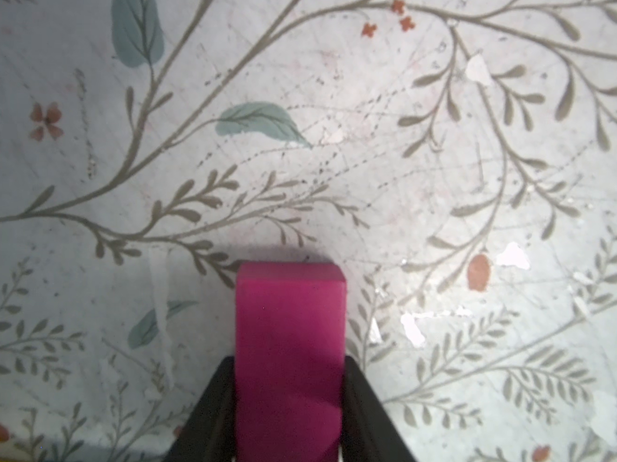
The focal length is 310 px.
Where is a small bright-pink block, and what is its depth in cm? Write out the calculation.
Location: (290, 296)
Edges: (234, 368), (343, 369)
Span in the image = √((343 − 234)² + (369 − 368)²) = 109 px
Physical span ≈ 2.8 cm
Depth = focal length × physical span ÷ span in the image = 310 × 2.8 ÷ 109 = 8.0 cm
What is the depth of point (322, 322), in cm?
8.0
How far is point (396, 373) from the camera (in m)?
0.10
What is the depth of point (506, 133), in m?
0.09
